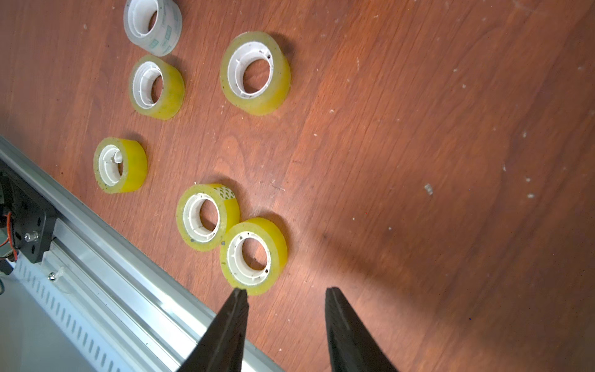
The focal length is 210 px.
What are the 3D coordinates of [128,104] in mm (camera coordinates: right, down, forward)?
(-159, -72, 204)

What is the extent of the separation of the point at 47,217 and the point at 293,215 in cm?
29.4

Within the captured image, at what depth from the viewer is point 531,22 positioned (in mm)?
107

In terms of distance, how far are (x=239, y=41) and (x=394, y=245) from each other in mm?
162

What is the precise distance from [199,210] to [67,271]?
198 millimetres

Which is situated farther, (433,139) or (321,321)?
(321,321)

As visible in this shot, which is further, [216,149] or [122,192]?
[122,192]

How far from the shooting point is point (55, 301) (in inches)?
9.59

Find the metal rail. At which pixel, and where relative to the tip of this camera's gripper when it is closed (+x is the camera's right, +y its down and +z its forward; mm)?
(106,257), offset (-196, 23, 126)

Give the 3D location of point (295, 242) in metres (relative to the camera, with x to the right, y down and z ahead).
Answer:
(0.004, 0.040, 0.151)

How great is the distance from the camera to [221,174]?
6.72 inches

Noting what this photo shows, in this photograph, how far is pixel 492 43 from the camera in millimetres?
112

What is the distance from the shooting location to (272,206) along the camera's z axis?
15.6 cm

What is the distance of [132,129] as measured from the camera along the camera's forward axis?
0.666 feet

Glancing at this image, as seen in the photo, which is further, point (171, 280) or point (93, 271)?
point (93, 271)

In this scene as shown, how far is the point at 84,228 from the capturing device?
8.95 inches

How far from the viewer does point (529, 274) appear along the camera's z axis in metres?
0.110

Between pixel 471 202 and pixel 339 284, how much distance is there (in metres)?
0.091
